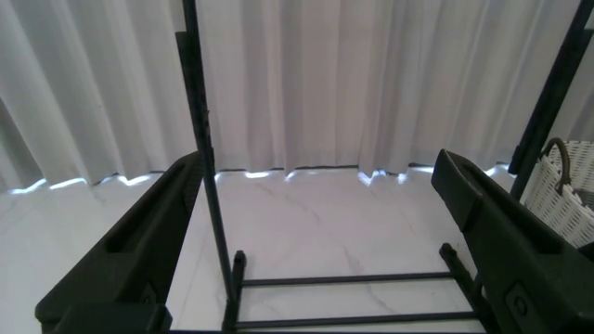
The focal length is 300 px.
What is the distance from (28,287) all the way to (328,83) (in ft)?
4.138

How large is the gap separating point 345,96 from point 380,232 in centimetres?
59.7

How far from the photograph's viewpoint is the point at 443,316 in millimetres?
854

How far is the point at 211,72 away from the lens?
120.6 cm

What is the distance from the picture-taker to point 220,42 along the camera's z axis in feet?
3.783

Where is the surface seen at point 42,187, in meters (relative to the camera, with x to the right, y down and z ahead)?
(-1.168, 0.085, 1.373)

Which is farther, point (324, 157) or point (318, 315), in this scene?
point (324, 157)

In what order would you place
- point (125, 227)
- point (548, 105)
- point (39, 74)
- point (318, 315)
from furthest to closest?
point (39, 74) > point (318, 315) > point (548, 105) > point (125, 227)

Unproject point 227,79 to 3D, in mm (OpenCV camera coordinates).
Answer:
(-279, -368, 1233)

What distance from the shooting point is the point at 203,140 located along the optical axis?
1.889ft

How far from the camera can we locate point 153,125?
137.0 cm

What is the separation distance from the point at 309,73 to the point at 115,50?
78.7 centimetres

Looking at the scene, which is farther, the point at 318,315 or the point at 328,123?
the point at 328,123

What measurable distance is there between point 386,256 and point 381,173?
22.16 inches

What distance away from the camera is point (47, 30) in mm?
1108

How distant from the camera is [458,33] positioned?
1218mm

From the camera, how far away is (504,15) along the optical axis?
3.915 ft

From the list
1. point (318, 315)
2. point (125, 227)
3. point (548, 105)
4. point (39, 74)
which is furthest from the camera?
point (39, 74)

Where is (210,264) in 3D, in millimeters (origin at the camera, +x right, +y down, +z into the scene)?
(-289, 321, 1015)

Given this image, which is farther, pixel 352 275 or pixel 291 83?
pixel 291 83

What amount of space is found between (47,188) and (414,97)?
1.704 m

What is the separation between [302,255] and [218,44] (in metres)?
0.849

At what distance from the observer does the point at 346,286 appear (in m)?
0.949
